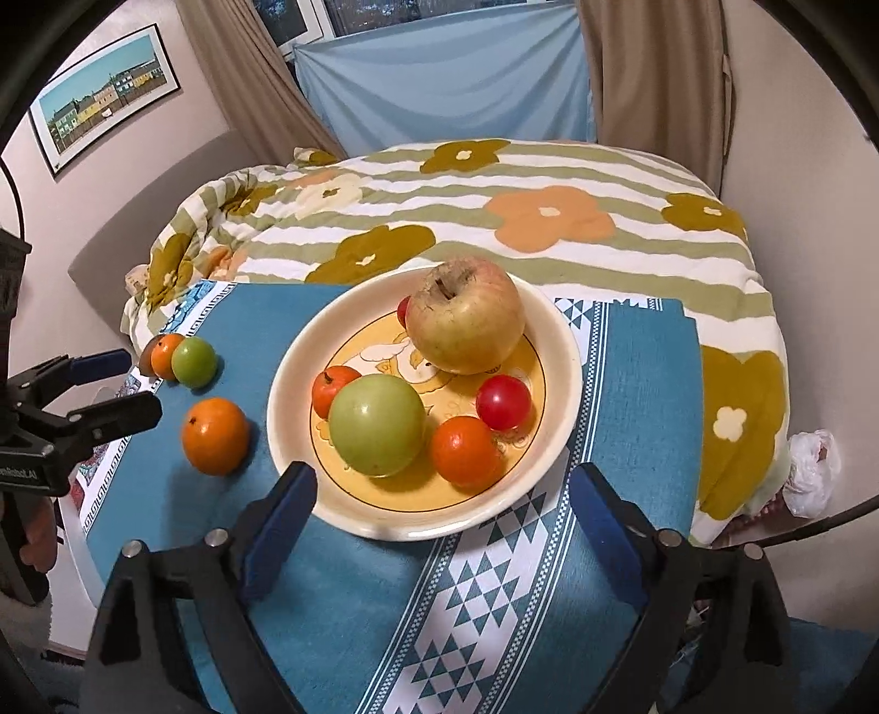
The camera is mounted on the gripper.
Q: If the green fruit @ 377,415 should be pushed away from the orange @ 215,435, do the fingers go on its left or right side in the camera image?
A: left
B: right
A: A
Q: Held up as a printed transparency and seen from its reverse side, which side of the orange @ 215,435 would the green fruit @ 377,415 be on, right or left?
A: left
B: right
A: A
